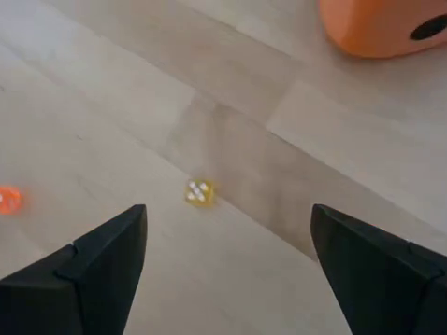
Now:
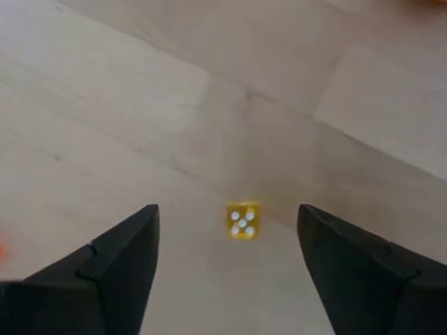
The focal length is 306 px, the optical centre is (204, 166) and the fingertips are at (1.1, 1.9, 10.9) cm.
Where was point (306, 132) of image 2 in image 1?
[260, 139]
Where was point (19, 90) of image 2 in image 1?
[64, 88]
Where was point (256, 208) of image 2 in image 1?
[211, 185]
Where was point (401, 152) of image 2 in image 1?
[329, 160]
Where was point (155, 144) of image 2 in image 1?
[150, 136]
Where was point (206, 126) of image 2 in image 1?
[188, 126]
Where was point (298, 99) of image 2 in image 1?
[257, 115]
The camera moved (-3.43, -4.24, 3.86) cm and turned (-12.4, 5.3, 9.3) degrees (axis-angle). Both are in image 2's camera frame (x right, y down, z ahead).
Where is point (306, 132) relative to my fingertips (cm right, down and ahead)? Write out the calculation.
Same point in image 1: (260, 139)
Lens distortion: small
Without the rotation = (260, 139) rotated by (12.4, -5.3, -9.3) degrees = (222, 64)
Disparity in x = 222 - 306 = -84 px
Pixels from centre = 222 - 204 = 18 px
Depth = (focal length * move right - pixels from centre * move ahead) / disparity = (306 * (-3.43) - 18 * 3.86) / (-84) = (-1049.58 - 69.48) / (-84) = -1119.06 / (-84) = 13.3 cm
Right of the camera = (x - centre x) * depth / focal length = (306 - 204) * 13.3 / 306 = 4.4 cm
Down from the camera = (y - centre y) * depth / focal length = (132 - 166) * 13.3 / 306 = -1.5 cm
From the fingertips = (right, down, depth) - fingertips = (4.4, -1.5, 13.3) - (1.1, 1.9, 10.9) = (3.3, -3.4, 2.4) cm
Between the fingers? no
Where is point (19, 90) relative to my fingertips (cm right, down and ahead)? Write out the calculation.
Same point in image 1: (64, 88)
Lens distortion: small
Without the rotation = (64, 88) rotated by (12.4, -5.3, -9.3) degrees = (-3, 36)
Disparity in y = 36 - 90 = -54 px
Pixels from centre = 36 - 166 = -130 px
Depth = (focal length * move down - pixels from centre * move ahead) / disparity = (306 * (-4.24) - (-130) * 3.86) / (-54) = (-1297.44 - (-501.8)) / (-54) = -795.64 / (-54) = 14.7 cm
Right of the camera ≈ -9.0 cm
Down from the camera ≈ -3.7 cm
From the fingertips = (right, down, depth) - fingertips = (-9.0, -3.7, 14.7) - (1.1, 1.9, 10.9) = (-10.1, -5.6, 3.8) cm
Between the fingers? no
